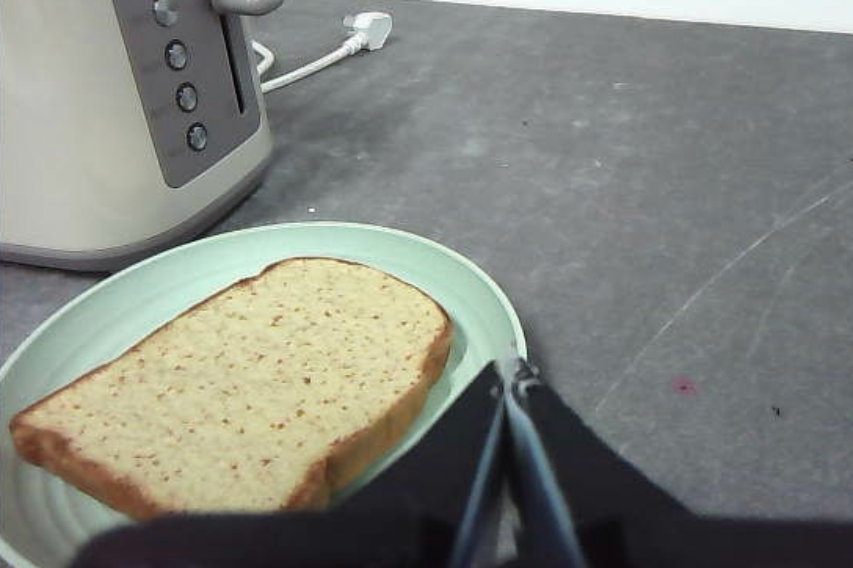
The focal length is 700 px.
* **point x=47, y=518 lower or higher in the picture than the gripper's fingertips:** lower
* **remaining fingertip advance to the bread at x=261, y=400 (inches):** 4.2
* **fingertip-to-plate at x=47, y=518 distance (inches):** 7.6
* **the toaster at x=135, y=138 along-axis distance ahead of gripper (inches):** 7.9
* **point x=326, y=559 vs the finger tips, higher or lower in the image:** lower
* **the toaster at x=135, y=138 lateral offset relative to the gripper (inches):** 6.6 to the left
